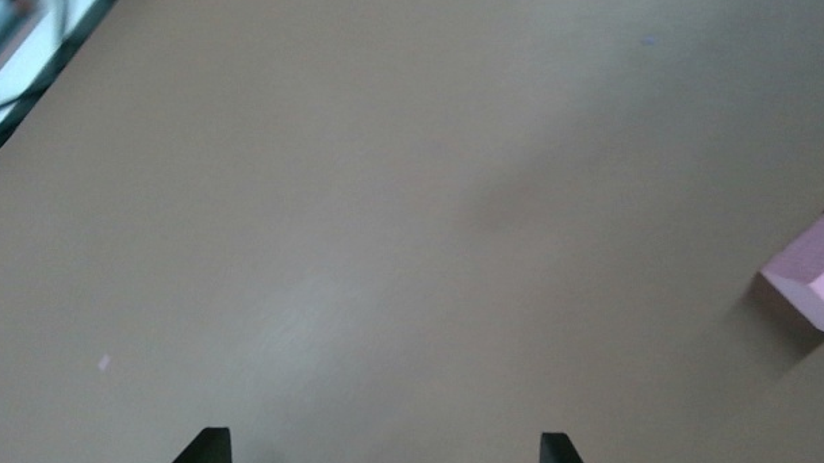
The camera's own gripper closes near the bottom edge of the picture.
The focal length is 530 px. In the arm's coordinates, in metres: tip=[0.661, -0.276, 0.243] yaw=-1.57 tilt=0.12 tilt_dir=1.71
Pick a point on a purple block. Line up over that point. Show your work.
Purple block: pixel (811, 272)
Spot straight below the gripper: (444, 307)
Error right in the image ~ 0.237 m
Error up in the image ~ 0.032 m
Image right, in the arm's axes = (cos(yaw), sin(yaw)) = (cos(-1.57), sin(-1.57)) = (0.001, -1.000)
Image up, in the arm's axes = (-sin(yaw), cos(yaw)) = (1.000, 0.001)
Move = error right * image right + error up * image up = 0.237 * (0.001, -1.000) + 0.032 * (1.000, 0.001) = (0.032, -0.237) m
Goal = tip + move = (0.661, -0.276) + (0.032, -0.237) = (0.693, -0.513) m
Distance to move = sqrt(0.032**2 + (-0.237)**2) = 0.239 m
Lined up to begin with (within 0.02 m)? 0.239 >= 0.02, so no
